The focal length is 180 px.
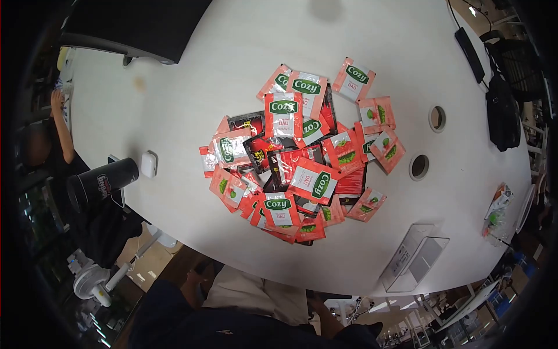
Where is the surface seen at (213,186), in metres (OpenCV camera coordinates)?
(-0.151, 0.050, 0.339)

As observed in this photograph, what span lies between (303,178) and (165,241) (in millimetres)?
1618

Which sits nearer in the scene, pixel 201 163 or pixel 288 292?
pixel 201 163

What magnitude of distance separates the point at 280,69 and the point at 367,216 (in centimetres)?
34.6

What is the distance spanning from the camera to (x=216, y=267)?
2.630 feet

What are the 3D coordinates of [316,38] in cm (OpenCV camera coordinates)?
(5.3, -22.5, 26.8)

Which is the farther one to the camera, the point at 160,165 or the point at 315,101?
the point at 160,165

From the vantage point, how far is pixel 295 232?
0.34 metres

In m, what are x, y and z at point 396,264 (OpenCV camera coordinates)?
(0.291, 0.275, 0.354)

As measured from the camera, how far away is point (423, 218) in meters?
0.36

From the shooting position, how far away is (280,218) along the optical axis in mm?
316

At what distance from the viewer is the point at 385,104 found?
0.29m

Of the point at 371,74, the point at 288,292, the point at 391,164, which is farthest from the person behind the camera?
the point at 288,292

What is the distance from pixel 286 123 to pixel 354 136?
12.5 centimetres

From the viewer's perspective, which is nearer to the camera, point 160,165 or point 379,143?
point 379,143

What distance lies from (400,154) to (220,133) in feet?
1.18

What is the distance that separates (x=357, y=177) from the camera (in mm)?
326

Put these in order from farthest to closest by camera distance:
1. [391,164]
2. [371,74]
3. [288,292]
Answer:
[288,292] → [391,164] → [371,74]

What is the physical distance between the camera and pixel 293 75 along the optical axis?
0.28 meters

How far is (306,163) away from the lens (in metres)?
0.30

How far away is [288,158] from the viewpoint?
1.020 ft

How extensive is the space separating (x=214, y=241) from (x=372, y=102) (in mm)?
467

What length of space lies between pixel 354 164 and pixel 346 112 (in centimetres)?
10.0
